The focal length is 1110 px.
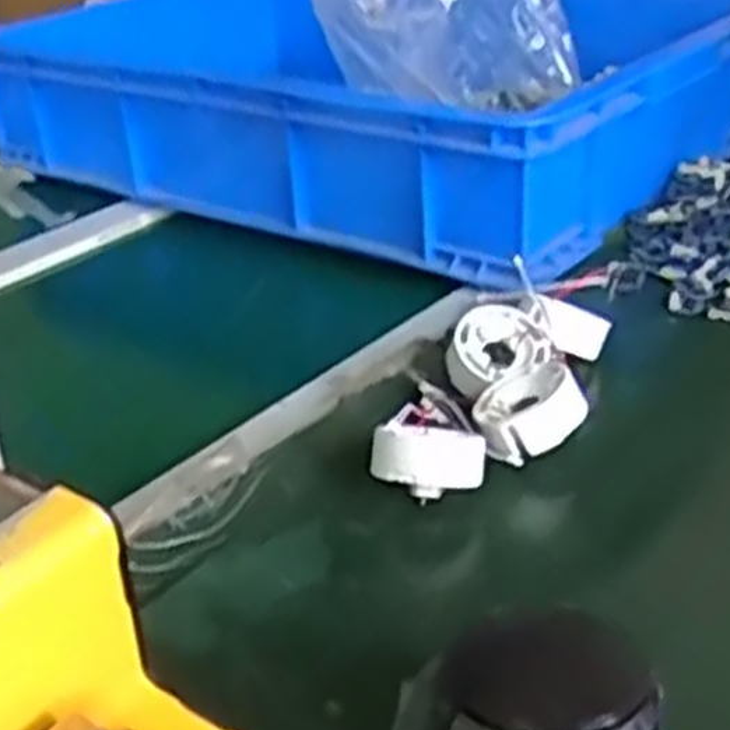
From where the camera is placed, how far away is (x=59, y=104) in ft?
3.168

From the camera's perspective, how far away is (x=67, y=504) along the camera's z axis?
0.309 meters

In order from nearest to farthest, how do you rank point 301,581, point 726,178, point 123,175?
point 301,581
point 726,178
point 123,175

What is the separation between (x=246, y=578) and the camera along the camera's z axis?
0.507m

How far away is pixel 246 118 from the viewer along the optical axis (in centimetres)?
82.4

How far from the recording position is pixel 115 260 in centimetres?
99.5

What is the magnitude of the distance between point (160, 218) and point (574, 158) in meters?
0.351

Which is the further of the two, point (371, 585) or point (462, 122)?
point (462, 122)

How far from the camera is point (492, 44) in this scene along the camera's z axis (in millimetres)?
824

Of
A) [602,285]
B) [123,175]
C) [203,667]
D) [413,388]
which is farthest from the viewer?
[123,175]

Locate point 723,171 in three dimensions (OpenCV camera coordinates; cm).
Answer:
(27.3, -14.6, 86.9)

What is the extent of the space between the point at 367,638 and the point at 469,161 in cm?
35.2

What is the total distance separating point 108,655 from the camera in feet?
1.051

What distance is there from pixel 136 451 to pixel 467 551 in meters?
0.614

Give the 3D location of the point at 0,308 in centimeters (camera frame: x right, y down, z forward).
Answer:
(-34.9, -5.4, 106.2)

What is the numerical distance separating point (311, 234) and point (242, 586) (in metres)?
0.399

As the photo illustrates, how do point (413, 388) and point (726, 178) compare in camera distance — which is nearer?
point (413, 388)

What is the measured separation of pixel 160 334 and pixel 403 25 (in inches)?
14.46

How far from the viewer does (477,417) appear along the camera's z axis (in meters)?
0.585

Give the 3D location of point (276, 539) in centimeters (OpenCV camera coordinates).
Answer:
(-4.3, 8.4, 52.7)

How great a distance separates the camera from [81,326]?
104.6 centimetres

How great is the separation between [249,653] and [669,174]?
56.6 centimetres
